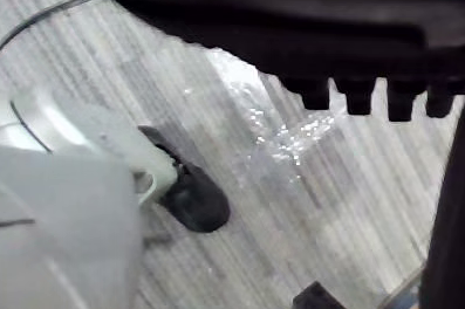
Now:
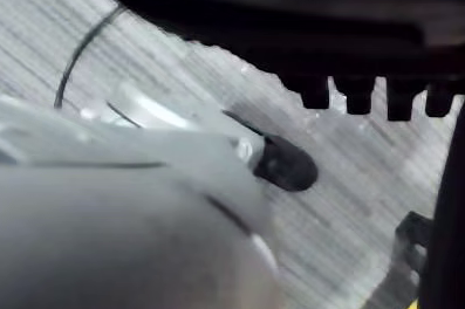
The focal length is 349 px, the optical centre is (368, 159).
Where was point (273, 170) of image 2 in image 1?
[181, 202]
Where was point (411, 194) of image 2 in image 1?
[322, 263]
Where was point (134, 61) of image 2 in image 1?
[69, 49]
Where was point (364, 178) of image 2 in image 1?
[278, 235]
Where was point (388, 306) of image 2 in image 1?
out of view
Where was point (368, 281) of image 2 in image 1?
out of view
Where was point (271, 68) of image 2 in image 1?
on the gripper
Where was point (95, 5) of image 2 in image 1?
out of view
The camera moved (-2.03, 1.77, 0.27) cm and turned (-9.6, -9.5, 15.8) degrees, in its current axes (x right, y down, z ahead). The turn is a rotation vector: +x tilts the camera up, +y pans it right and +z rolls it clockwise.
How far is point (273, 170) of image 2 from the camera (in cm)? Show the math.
Same point in image 1: (181, 202)
Lens distortion: small
With the camera's turn undone = (181, 202) rotated by (9.6, 9.5, -15.8) degrees = (261, 181)
Disparity in x = 261 - 273 = -12 px
Pixels from centre = 261 - 368 = -107 px
Depth = (focal length * move right - pixels from centre * move ahead) / disparity = (349 * (-2.03) - (-107) * 0.27) / (-12) = (-708.47 - (-28.89)) / (-12) = -679.58 / (-12) = 56.6 cm
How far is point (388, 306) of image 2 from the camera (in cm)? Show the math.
Same point in image 1: out of view, so can't triangulate
Estimated depth: about 69.6 cm
